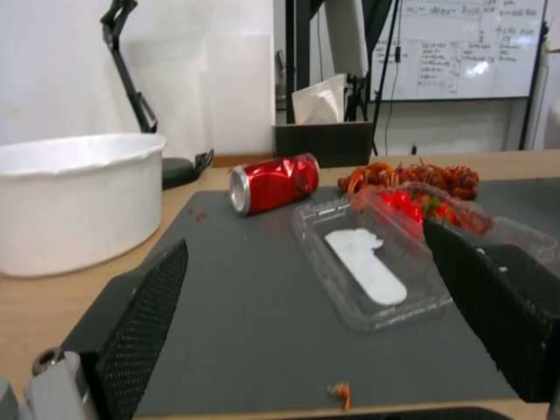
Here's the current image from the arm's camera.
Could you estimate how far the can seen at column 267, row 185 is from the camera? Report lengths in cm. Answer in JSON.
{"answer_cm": 43}
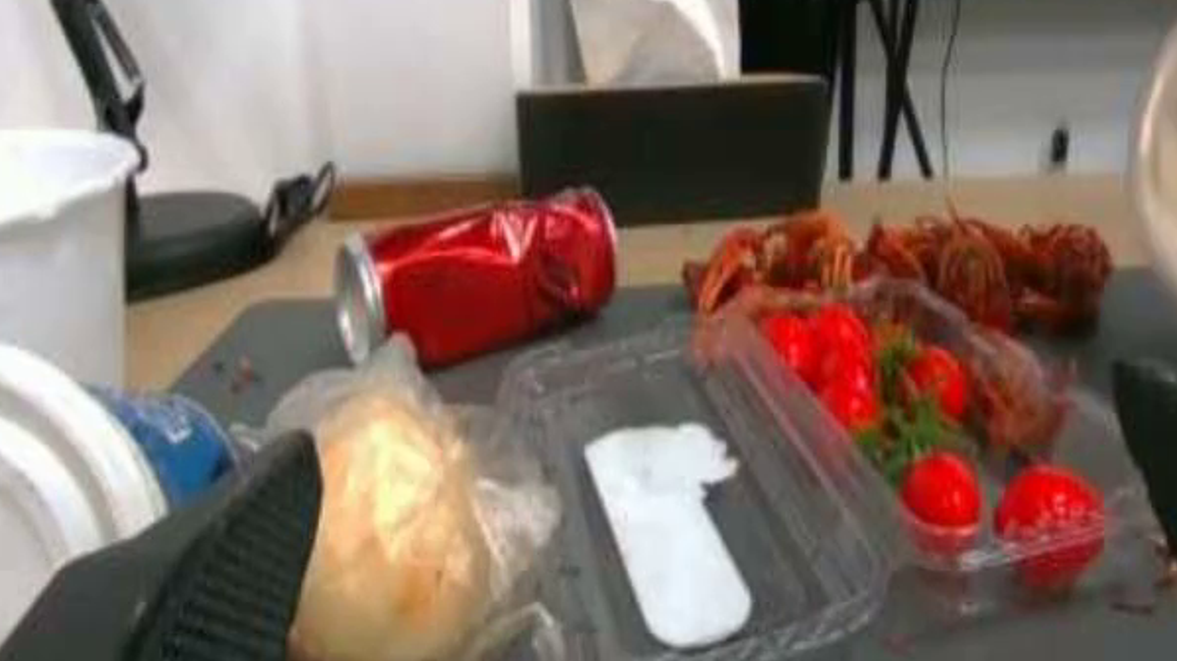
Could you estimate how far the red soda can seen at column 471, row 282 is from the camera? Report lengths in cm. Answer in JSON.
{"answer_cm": 49}
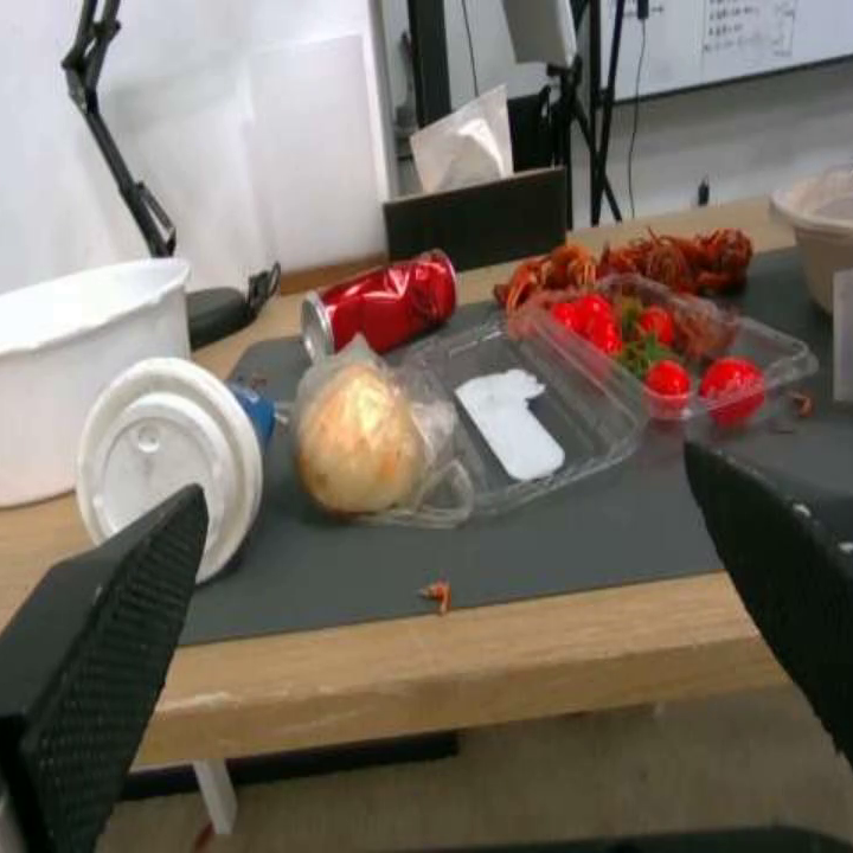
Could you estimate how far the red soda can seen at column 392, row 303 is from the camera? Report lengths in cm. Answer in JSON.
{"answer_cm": 52}
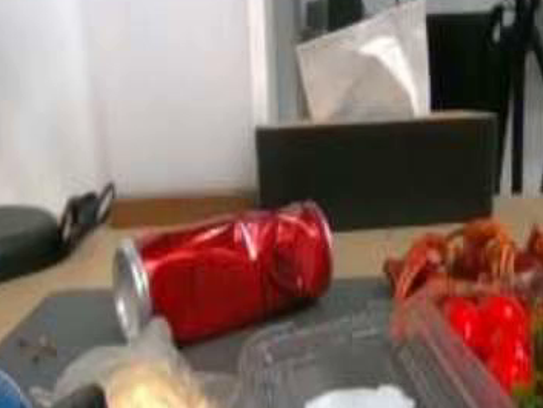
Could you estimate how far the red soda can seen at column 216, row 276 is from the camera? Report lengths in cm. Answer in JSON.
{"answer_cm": 49}
